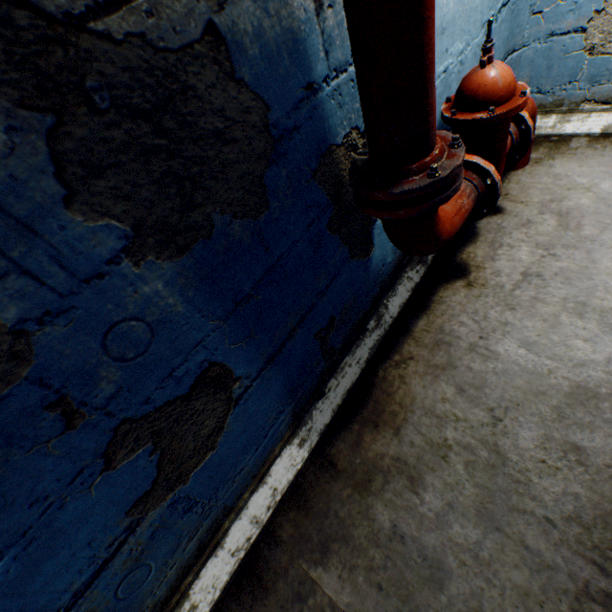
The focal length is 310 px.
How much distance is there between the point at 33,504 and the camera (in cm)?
70

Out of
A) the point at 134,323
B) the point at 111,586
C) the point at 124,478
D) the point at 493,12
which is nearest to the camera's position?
the point at 134,323

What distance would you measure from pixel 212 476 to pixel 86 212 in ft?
3.23

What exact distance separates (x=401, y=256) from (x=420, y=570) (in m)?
1.45

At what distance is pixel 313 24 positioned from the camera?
0.86m

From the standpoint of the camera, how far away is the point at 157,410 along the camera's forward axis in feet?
2.85

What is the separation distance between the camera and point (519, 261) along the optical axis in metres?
1.80

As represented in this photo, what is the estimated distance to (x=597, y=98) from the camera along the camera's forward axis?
2.14m

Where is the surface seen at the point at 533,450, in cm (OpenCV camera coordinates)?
(92, 59, 124)

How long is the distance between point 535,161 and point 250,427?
2.71 meters

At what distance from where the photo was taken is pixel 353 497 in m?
1.34

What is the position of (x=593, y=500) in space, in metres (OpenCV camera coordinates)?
(1.03, 0.70, 1.10)

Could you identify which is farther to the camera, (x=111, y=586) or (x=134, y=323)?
(x=111, y=586)

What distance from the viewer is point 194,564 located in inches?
48.2

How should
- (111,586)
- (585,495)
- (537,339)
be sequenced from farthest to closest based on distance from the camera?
1. (537,339)
2. (585,495)
3. (111,586)

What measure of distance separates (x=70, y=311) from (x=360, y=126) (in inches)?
43.5

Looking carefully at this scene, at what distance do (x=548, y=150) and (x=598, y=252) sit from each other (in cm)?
111

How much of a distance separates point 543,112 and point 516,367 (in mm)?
2163

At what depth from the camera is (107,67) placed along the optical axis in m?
0.56

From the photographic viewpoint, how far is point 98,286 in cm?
66

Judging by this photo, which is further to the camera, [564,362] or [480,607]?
[564,362]

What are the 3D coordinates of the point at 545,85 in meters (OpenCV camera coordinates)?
(1.76, -1.62, 2.25)

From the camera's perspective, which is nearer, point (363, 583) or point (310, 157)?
point (310, 157)
